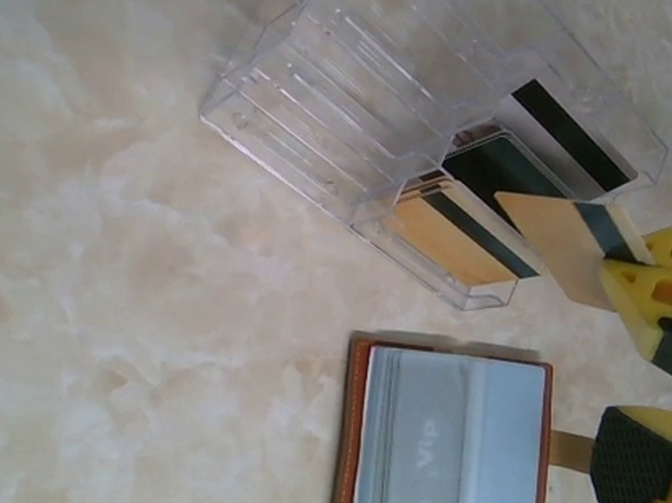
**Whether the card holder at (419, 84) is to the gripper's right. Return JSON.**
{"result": true}

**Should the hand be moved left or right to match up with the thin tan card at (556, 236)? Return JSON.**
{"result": "right"}

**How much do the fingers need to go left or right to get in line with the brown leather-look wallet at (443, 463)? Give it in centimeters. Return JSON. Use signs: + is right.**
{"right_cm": 9}

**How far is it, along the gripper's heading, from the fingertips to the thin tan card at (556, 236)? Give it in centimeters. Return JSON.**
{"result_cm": 16}

